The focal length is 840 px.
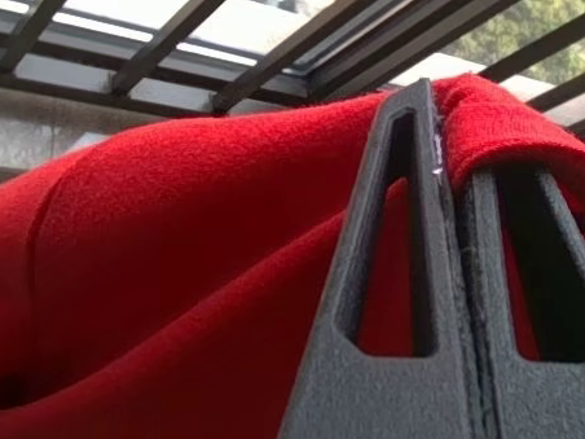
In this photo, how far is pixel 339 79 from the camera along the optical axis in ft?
3.631

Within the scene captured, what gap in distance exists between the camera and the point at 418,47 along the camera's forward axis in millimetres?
990

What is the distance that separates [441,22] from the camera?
958mm

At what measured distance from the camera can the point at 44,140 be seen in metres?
1.004

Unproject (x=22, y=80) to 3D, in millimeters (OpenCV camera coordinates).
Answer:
(-297, -154, 953)

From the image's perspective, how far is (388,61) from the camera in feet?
3.353

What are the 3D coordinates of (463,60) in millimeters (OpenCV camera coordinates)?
(218, -203, 1054)

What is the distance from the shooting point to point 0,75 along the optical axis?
93.8 cm

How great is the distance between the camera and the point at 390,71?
1.034 metres

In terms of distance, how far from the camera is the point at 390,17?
101.9 centimetres

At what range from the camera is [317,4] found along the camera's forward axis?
935 mm

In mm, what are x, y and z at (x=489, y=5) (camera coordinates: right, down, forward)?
(217, -236, 905)
